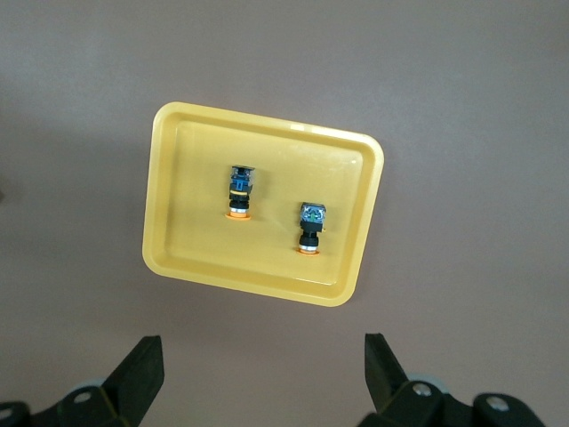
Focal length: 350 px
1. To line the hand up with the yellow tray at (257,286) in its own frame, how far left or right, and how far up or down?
3.1 centimeters to the left / 9.4 centimeters down
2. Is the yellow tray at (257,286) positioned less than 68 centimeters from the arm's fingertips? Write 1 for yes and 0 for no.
1
